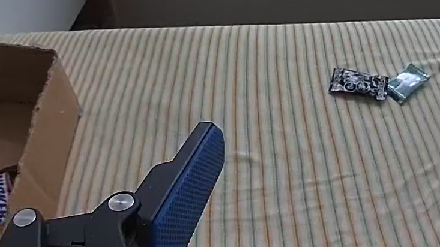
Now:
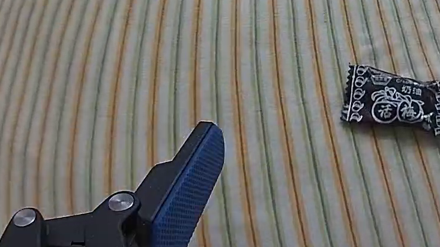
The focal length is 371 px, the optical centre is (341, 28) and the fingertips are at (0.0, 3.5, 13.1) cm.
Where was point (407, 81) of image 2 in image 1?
[362, 74]
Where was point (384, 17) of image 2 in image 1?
[353, 48]
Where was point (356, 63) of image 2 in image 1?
[337, 67]
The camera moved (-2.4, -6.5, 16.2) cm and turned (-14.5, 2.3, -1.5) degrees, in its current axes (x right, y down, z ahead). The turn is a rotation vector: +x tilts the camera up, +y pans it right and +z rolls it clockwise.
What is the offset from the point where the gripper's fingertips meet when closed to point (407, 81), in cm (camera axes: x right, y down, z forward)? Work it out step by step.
In image 1: (362, 74)
Lens distortion: small
Without the rotation = (362, 74) rotated by (14.5, -2.3, 1.5) degrees = (347, -20)
Disparity in y = -20 - 81 = -101 px
Pixels from centre = -20 - 28 = -48 px
Depth = (focal length * move down - pixels from centre * move ahead) / disparity = (371 * (-6.5) - (-48) * 16.2) / (-101) = (-2411.5 - (-777.6)) / (-101) = -1633.9 / (-101) = 16.2 cm
Right of the camera = (x - centre x) * depth / focal length = (407 - 341) * 16.2 / 371 = 2.9 cm
Down from the camera = (y - centre y) * depth / focal length = (81 - 28) * 16.2 / 371 = 2.3 cm
From the fingertips = (right, down, depth) - fingertips = (2.9, 2.3, 16.2) - (0.0, 3.5, 13.1) = (2.9, -1.2, 3.1) cm
Between the fingers? no
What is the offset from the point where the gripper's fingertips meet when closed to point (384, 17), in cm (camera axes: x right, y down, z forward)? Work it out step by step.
In image 1: (353, 48)
Lens distortion: small
Without the rotation = (353, 48) rotated by (14.5, -2.3, 1.5) degrees = (339, -47)
Disparity in y = -47 - 17 = -64 px
Pixels from centre = -47 - 28 = -75 px
Depth = (focal length * move down - pixels from centre * move ahead) / disparity = (371 * (-6.5) - (-75) * 16.2) / (-64) = (-2411.5 - (-1215)) / (-64) = -1196.5 / (-64) = 18.7 cm
Right of the camera = (x - centre x) * depth / focal length = (384 - 341) * 18.7 / 371 = 2.2 cm
Down from the camera = (y - centre y) * depth / focal length = (17 - 28) * 18.7 / 371 = -0.6 cm
From the fingertips = (right, down, depth) - fingertips = (2.2, -0.6, 18.7) - (0.0, 3.5, 13.1) = (2.2, -4.1, 5.6) cm
Between the fingers? no
